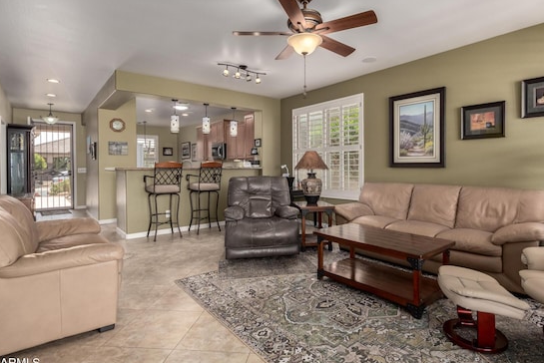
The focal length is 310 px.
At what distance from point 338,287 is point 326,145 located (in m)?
3.08

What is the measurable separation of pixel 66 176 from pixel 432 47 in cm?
898

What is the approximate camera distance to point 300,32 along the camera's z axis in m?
2.51

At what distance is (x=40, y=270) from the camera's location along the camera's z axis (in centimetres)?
195

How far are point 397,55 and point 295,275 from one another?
120 inches

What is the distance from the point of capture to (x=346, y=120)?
16.8 feet

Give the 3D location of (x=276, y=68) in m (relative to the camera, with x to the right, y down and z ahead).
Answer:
(0.08, -1.64, 4.44)

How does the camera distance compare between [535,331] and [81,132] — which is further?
[81,132]

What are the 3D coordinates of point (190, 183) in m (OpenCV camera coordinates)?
(-1.40, 0.04, 5.45)

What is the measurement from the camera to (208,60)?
13.5 feet

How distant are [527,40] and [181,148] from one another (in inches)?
391

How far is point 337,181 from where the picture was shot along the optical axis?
533cm

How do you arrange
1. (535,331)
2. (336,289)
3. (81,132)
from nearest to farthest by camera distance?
(535,331), (336,289), (81,132)

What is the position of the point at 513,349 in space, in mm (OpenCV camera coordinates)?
(1502, 1044, 1896)

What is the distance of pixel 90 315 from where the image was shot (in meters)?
2.14

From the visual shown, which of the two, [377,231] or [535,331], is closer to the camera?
[535,331]

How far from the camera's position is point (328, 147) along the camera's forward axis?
5.45m

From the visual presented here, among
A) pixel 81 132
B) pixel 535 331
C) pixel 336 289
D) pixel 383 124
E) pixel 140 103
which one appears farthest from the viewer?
pixel 81 132

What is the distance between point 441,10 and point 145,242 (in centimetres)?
470

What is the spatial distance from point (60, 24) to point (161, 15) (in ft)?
3.51

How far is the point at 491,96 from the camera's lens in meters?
3.41

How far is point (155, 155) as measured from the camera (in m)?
10.8

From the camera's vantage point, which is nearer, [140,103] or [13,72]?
[13,72]
